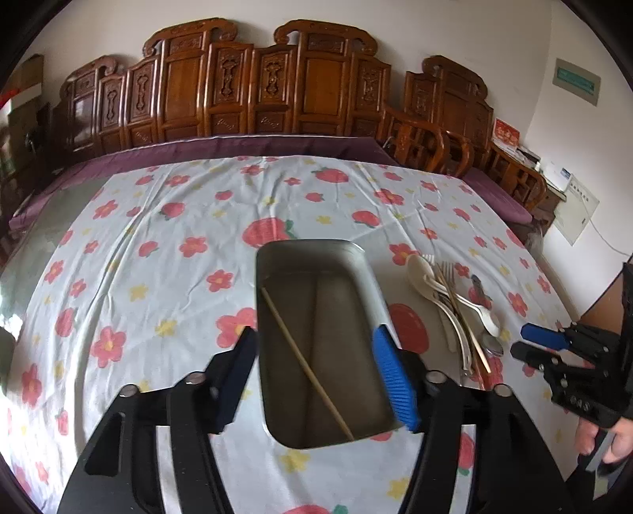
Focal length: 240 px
[request] Tell me whether the flowered white tablecloth at (158, 276) is closer to the camera than the surface at (317, 229).
[reply] Yes
[request] Estimate the distance between the camera and the rectangular grey metal tray at (309, 253). In millimeters, please.
[reply] 285
[request] need distance the flowered white tablecloth at (158, 276) to the surface at (489, 131)
In millimeters, please.
[reply] 1878
